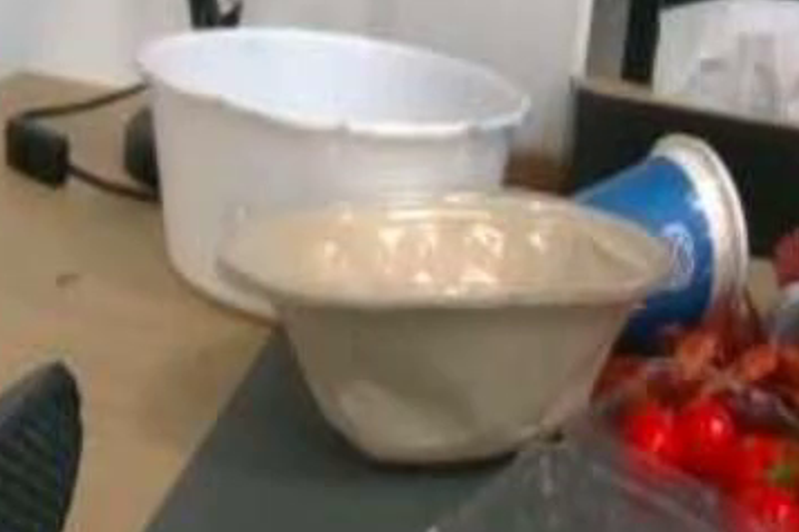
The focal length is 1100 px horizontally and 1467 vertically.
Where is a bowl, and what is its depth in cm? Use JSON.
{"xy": [450, 325], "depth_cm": 41.9}
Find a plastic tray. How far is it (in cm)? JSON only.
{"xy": [569, 526], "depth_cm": 41.6}
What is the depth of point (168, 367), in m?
0.51
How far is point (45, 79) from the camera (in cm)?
94.5
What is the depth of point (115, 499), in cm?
41.1
